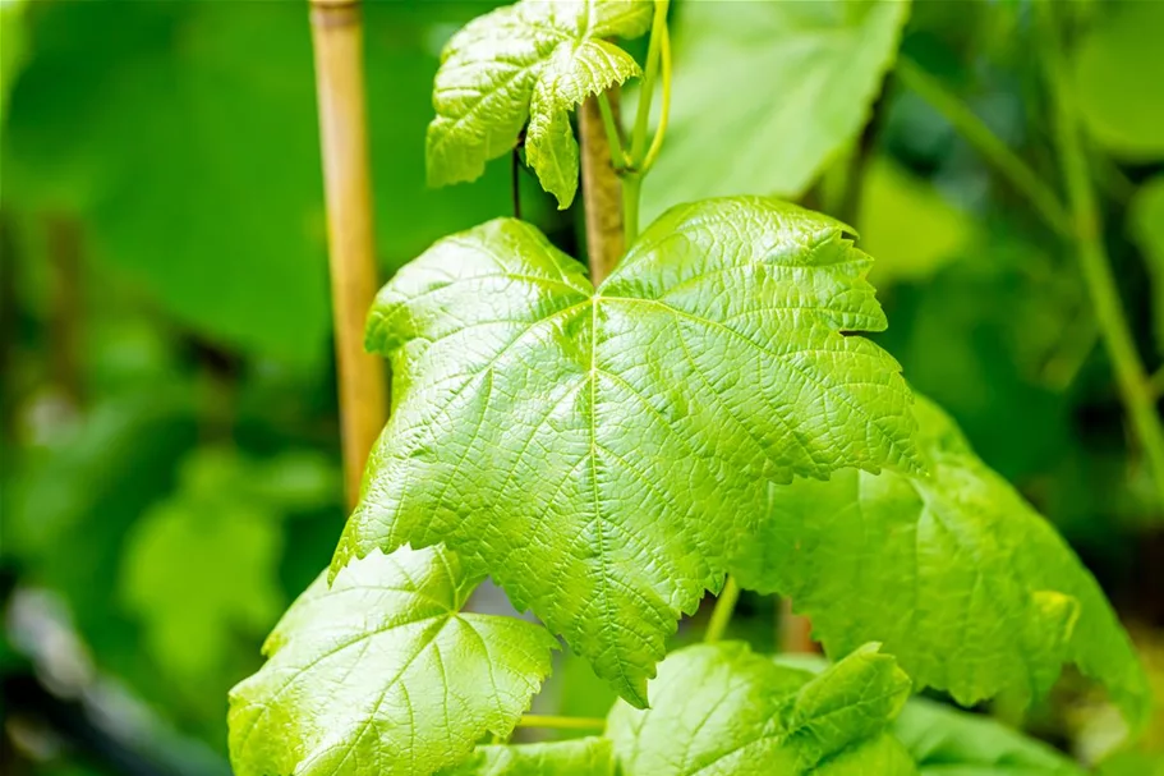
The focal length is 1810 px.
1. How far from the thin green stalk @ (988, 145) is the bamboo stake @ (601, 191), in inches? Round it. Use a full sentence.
The vector from the bamboo stake @ (601, 191) to the thin green stalk @ (988, 145) has a length of 10 inches.
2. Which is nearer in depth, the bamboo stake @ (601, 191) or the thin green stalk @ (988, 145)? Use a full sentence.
Of the thin green stalk @ (988, 145) and the bamboo stake @ (601, 191), the one nearer the lens is the bamboo stake.
